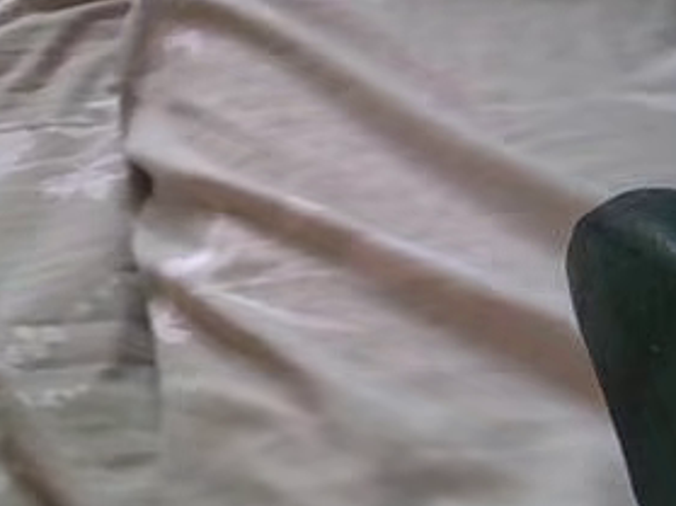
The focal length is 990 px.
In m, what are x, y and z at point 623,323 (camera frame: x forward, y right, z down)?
(0.099, 0.027, 0.006)

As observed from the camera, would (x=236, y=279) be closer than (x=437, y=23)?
Yes

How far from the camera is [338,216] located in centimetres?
39.7

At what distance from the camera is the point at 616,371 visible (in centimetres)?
10.1

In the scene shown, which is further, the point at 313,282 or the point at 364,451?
the point at 313,282

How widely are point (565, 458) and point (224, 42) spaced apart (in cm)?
27.3

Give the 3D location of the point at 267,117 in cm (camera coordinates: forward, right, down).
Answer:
(45.3, -3.3, -6.3)

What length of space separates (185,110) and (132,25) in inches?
4.49

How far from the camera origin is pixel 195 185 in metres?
0.430

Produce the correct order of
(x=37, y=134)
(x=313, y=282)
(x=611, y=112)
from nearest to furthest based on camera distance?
(x=313, y=282) < (x=611, y=112) < (x=37, y=134)

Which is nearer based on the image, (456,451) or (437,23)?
(456,451)

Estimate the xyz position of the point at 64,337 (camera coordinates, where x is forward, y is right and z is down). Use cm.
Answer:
(45.5, -13.0, 4.0)

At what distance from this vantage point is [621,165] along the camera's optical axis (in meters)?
0.413

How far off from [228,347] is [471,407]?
91mm

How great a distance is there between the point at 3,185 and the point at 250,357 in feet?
0.805

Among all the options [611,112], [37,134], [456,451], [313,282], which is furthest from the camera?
[37,134]

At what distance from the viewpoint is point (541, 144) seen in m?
0.425

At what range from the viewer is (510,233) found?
1.279 ft

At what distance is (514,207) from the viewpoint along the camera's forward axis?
399mm

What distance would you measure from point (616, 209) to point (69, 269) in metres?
0.420

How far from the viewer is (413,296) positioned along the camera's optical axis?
1.219 ft

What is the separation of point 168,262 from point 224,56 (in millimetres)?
130

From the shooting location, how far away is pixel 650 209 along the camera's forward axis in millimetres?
97
